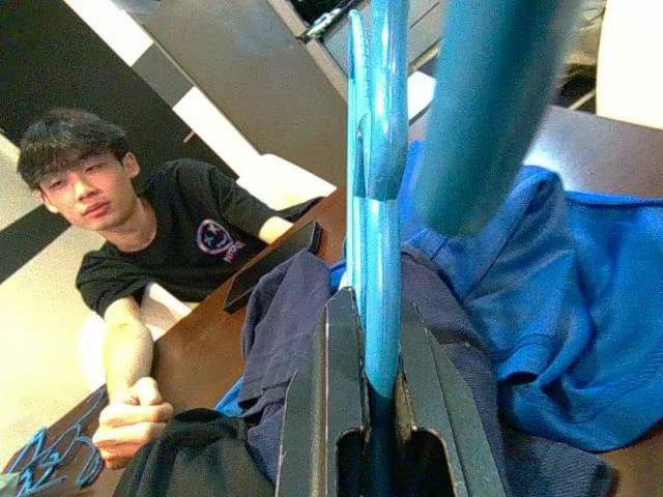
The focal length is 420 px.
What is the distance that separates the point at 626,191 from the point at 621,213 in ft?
0.130

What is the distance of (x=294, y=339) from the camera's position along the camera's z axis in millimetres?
291

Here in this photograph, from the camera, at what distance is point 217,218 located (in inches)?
35.53

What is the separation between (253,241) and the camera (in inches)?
36.36

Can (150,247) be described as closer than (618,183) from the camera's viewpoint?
No

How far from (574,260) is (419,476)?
0.175 metres

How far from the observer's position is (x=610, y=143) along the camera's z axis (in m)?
0.284

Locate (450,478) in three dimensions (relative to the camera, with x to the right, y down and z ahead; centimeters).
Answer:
(1.8, 3.5, 6.1)

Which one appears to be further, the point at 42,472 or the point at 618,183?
the point at 42,472

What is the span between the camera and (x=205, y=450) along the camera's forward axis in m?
0.194

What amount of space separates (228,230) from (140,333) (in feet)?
0.925

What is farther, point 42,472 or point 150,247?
point 150,247

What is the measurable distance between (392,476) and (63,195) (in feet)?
2.744

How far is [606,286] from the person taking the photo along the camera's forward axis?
193 mm

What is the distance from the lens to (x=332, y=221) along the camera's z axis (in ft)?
1.906

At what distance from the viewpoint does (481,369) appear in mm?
181

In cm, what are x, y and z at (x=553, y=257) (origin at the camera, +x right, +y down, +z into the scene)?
(11.5, 0.8, 20.8)
